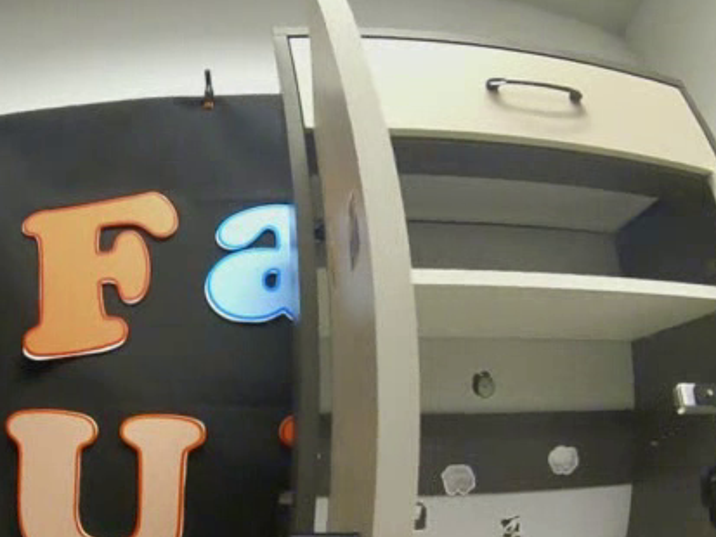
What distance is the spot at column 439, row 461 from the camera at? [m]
Around 0.667 m

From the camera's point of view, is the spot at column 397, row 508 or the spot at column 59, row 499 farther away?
The spot at column 59, row 499

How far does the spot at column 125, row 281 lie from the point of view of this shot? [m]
Around 0.875 m

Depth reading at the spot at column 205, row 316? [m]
Around 0.875 m

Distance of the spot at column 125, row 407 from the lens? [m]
Around 0.804 m

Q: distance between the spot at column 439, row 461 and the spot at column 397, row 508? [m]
Around 0.501 m

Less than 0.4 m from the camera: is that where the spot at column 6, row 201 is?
No

